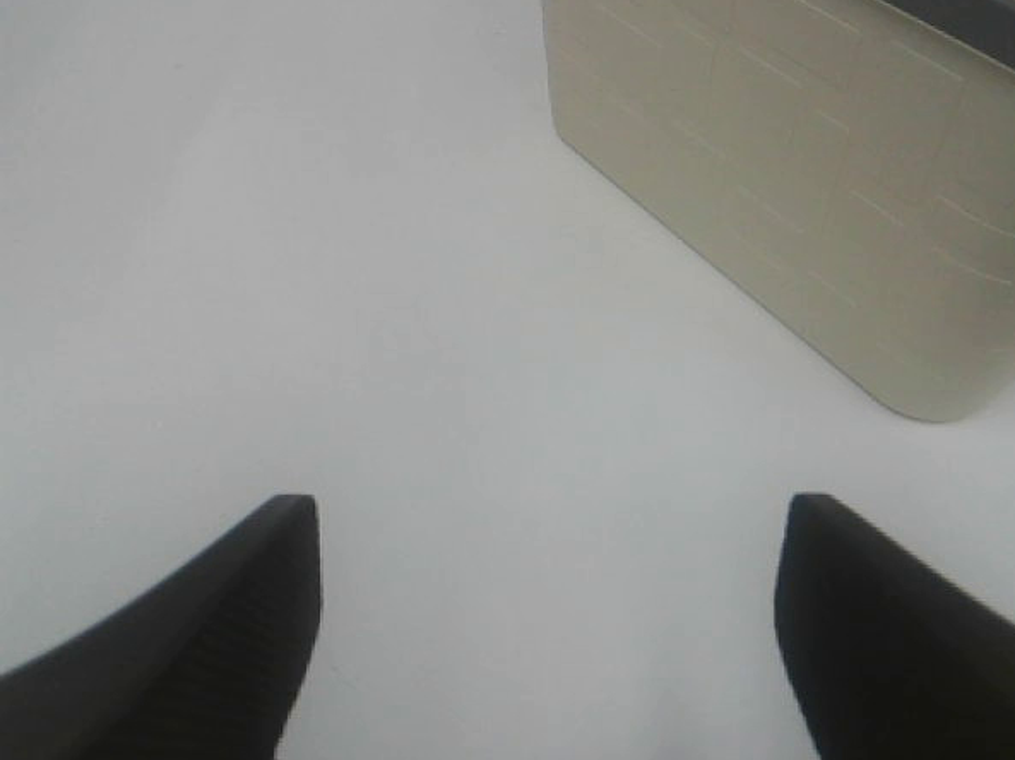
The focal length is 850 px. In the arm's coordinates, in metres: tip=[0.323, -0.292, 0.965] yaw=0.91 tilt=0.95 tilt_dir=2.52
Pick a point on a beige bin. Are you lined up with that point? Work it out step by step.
Beige bin: at (822, 175)
Going straight down, the gripper lands: below the image
Error right in the image ≈ 0.116 m
Error up in the image ≈ 0.218 m
Image right, in the arm's axes = (cos(yaw), sin(yaw)) = (cos(0.91), sin(0.91)) = (0.614, 0.790)
Image up, in the arm's axes = (-sin(yaw), cos(yaw)) = (-0.790, 0.614)
Move = error right × image right + error up × image up = 0.116 × (0.614, 0.790) + 0.218 × (-0.790, 0.614) = (-0.101, 0.225) m
Target = tip + move = (0.323, -0.292) + (-0.101, 0.225) = (0.222, -0.067) m
Length of the move = √((-0.101)² + 0.225²) = 0.247 m
Lined up (within 0.02 m)? 0.247 ≥ 0.02, so no
